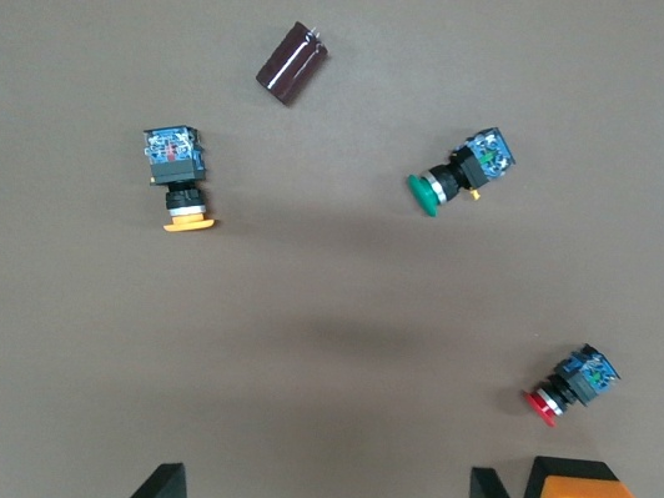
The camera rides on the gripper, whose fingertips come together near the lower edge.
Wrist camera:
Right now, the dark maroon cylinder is 30.5 centimeters from the gripper tips.
